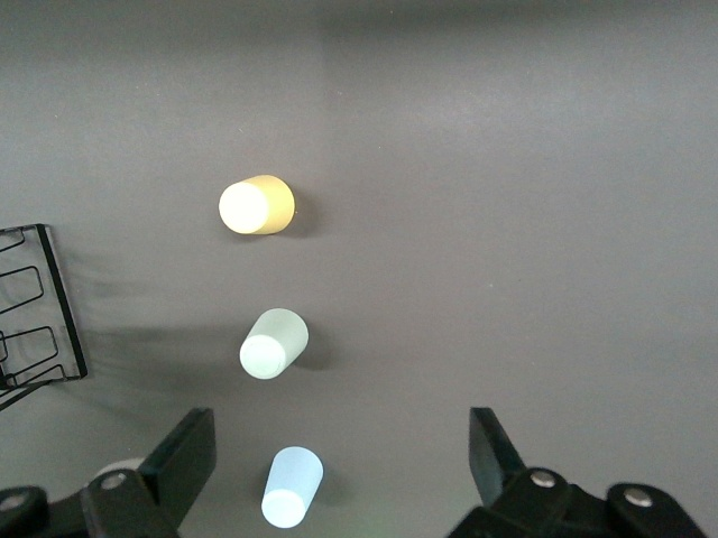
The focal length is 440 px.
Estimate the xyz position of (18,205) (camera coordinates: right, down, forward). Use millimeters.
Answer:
(-468, -89, 586)

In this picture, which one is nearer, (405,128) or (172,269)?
(405,128)

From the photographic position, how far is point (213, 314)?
598 mm

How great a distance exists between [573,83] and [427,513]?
615 mm

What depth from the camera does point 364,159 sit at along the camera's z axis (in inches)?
21.36

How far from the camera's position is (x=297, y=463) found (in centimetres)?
60.4

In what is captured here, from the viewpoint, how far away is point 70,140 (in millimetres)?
564

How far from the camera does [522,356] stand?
0.579m

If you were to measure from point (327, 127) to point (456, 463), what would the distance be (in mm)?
494

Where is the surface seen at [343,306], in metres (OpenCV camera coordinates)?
(-0.024, 0.048, 0.583)

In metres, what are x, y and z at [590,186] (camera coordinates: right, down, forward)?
(0.281, -0.103, 0.530)

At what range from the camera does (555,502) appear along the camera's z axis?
0.096m

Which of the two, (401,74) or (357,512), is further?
(357,512)

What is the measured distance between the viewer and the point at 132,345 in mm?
616

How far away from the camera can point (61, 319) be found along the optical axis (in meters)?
0.615

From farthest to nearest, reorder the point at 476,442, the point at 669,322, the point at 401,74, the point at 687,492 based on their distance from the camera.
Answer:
1. the point at 687,492
2. the point at 669,322
3. the point at 401,74
4. the point at 476,442

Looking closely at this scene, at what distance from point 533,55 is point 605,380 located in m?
0.426

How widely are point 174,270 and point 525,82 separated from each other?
0.508 meters

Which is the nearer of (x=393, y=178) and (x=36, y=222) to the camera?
(x=393, y=178)

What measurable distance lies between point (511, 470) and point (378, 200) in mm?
461

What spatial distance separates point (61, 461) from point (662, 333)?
2.909 ft

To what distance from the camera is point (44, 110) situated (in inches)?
21.97

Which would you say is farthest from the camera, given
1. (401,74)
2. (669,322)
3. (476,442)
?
(669,322)
